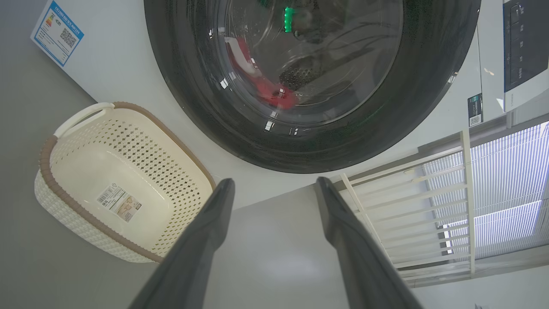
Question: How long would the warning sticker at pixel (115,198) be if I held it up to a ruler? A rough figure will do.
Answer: 8 cm

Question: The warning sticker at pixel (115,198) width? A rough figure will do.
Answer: 5 cm

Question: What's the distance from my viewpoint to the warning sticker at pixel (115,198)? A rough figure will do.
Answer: 43 cm

